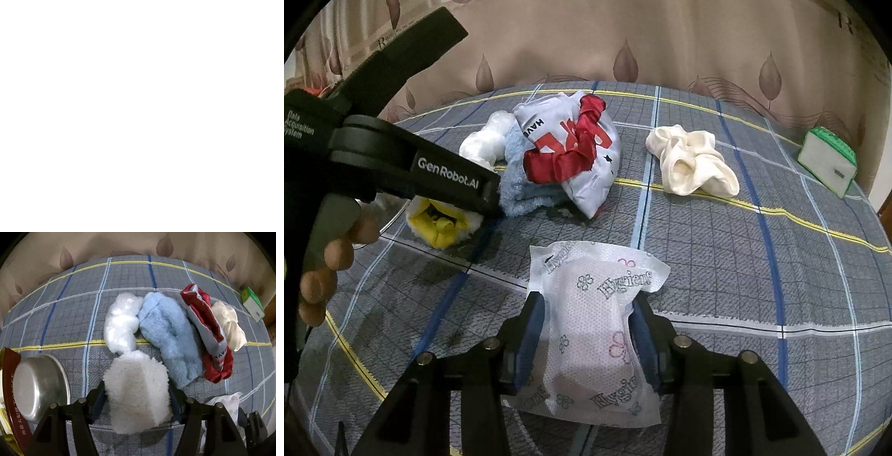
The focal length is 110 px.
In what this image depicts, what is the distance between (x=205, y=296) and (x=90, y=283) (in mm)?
216

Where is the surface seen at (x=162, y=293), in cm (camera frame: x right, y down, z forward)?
(4.8, -10.5, 16.9)

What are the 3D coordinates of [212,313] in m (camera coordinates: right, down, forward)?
(0.066, -0.032, 0.070)

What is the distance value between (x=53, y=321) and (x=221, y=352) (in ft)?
0.81

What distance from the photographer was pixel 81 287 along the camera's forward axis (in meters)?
0.18

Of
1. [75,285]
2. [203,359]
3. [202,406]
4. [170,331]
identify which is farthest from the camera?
[75,285]

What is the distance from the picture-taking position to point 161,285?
0.18 meters

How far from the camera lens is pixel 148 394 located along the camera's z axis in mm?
79

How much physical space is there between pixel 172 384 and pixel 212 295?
9.54 inches

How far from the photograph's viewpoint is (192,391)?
0.376 ft

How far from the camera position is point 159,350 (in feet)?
0.43

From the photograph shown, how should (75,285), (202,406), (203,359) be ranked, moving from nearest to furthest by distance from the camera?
1. (202,406)
2. (203,359)
3. (75,285)

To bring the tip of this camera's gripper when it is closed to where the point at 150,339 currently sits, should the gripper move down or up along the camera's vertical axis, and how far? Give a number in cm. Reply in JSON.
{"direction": "up", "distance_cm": 4.8}

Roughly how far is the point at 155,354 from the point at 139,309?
0.190ft

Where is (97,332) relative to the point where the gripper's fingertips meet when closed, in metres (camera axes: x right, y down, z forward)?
(-0.054, -0.061, 0.010)

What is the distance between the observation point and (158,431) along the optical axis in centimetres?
9.7

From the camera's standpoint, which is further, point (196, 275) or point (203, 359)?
point (196, 275)

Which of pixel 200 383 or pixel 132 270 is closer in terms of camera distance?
pixel 200 383

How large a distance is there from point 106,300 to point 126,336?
99mm

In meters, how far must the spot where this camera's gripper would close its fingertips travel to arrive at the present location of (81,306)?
0.15

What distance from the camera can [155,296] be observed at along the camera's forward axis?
110 millimetres

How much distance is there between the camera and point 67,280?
0.19 metres

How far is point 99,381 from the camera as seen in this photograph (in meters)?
0.12

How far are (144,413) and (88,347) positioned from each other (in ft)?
0.35

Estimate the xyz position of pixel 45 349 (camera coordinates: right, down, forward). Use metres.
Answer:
(-0.155, -0.003, 0.131)

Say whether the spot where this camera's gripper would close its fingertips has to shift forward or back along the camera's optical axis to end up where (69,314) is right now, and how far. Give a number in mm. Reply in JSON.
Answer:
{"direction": "forward", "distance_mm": 22}

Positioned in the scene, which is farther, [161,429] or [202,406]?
[161,429]
